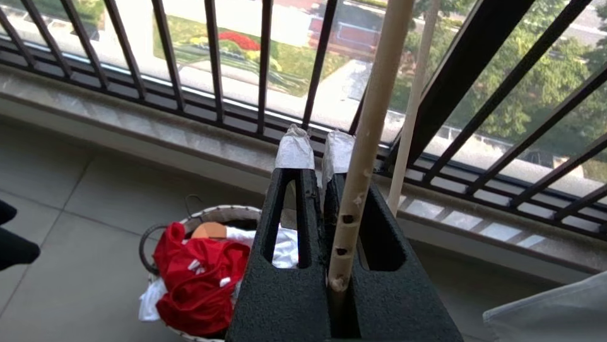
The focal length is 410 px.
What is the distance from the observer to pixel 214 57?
0.983 metres

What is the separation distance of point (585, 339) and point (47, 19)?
4.717 ft

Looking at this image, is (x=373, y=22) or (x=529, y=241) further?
(x=529, y=241)

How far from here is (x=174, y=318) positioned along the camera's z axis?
3.102ft

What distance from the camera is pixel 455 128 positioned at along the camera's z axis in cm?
103.2

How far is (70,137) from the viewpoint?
1446 millimetres

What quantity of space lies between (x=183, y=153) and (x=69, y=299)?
1.919 ft

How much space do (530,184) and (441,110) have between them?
424 millimetres

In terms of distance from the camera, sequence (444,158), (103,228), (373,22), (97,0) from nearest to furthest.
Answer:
(373,22) → (97,0) → (444,158) → (103,228)

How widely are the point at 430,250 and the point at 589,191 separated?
504mm

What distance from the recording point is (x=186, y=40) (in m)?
1.009

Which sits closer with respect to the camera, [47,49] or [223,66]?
[223,66]

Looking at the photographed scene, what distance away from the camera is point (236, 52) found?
0.997 meters

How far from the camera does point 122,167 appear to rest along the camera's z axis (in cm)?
147.8

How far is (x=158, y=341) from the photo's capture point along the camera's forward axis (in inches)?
49.16

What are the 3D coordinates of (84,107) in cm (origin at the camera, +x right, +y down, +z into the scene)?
(-69.5, -20.2, 126.0)

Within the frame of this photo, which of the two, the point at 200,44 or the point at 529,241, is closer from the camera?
the point at 200,44

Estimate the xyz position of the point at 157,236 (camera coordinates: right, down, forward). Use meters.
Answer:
(-0.489, 0.215, 1.357)

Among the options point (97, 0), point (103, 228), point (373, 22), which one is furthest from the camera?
point (103, 228)

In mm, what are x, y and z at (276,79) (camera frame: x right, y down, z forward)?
(-73, -236, 1058)

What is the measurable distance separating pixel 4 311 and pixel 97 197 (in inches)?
17.28

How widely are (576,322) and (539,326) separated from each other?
0.102m

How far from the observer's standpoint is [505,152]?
3.467ft
